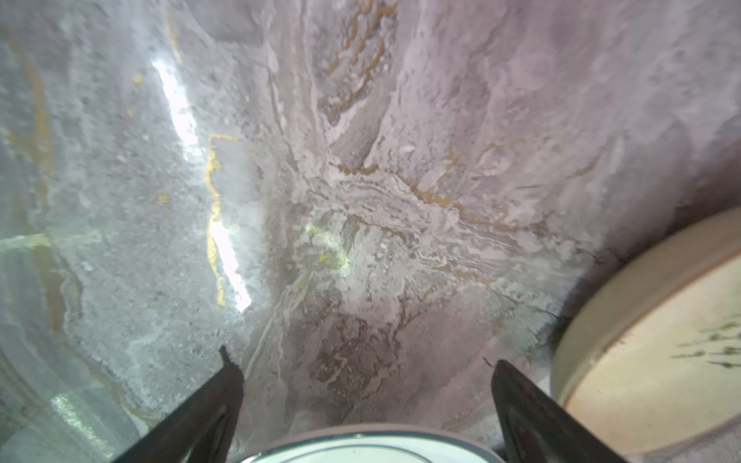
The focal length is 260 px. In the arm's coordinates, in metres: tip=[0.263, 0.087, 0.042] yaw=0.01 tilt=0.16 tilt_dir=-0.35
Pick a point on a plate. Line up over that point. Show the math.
Plate: at (647, 375)
Where the gripper would land: (354, 307)
Offset right in the image ~ 0.202 m
Offset up in the image ~ -0.084 m
Image right, in the arm's axes = (cos(yaw), sin(yaw)) = (cos(0.01), sin(0.01)) = (1.000, 0.010)
Image up, in the arm's axes = (-sin(yaw), cos(yaw)) = (-0.010, 1.000)
Move = offset right * image right + offset up * image up = 0.202 * (1.000, 0.010) + (-0.084) * (-0.010, 1.000) = (0.203, -0.082) m
Goal = tip + move = (0.263, 0.087) + (0.203, -0.082) = (0.466, 0.005) m
Length of the move = sqrt(0.203**2 + (-0.082)**2) = 0.219 m
Lined up before the move (within 0.02 m)? 0.219 >= 0.02, so no
